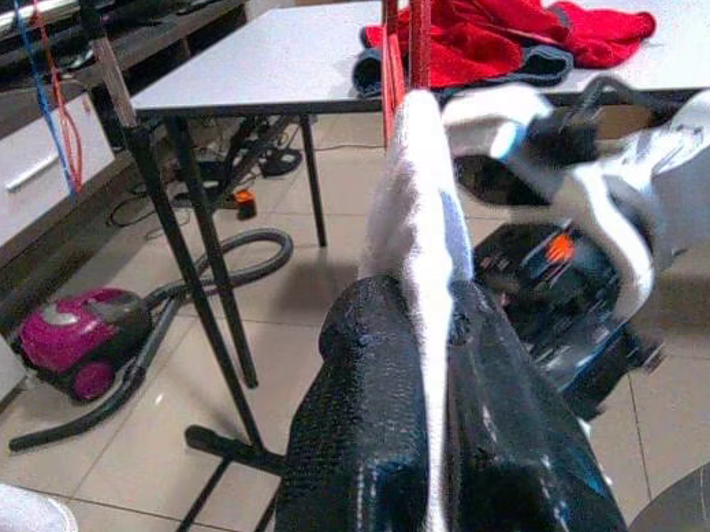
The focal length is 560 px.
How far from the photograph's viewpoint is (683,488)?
38.6 cm

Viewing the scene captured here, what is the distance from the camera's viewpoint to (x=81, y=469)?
1.179m

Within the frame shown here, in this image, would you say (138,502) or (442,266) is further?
(138,502)

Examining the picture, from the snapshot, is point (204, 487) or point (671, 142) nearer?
point (671, 142)

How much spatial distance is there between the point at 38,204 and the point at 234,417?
0.706 metres

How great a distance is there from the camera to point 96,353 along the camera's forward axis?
1299 millimetres

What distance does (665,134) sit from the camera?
0.261 meters

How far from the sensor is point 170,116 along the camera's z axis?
3.062ft

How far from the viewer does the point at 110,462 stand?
1.185 meters

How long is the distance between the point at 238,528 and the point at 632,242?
999 millimetres

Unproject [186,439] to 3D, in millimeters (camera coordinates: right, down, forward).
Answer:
(-354, 366, 1179)

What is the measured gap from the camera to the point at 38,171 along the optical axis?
1.340 metres

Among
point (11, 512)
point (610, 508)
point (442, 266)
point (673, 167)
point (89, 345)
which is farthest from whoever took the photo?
point (89, 345)

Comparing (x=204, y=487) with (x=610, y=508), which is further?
(x=204, y=487)

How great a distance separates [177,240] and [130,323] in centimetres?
62.3

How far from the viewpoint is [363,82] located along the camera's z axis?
0.820m

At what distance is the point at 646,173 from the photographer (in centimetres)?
24.1

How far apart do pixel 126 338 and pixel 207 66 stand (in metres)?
0.693

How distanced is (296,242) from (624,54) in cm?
115.1

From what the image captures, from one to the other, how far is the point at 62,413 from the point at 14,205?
1.622 feet

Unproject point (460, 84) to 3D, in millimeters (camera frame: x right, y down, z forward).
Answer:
(147, -253, 770)

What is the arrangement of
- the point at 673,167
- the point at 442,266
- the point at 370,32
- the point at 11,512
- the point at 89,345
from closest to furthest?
the point at 442,266, the point at 673,167, the point at 11,512, the point at 370,32, the point at 89,345

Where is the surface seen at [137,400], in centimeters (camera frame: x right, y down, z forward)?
(-50.8, 31.5, 131.3)
